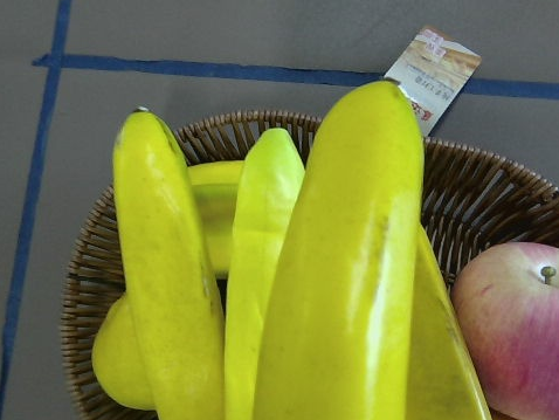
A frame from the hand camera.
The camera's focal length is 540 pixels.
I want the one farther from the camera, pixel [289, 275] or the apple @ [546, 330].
The apple @ [546, 330].
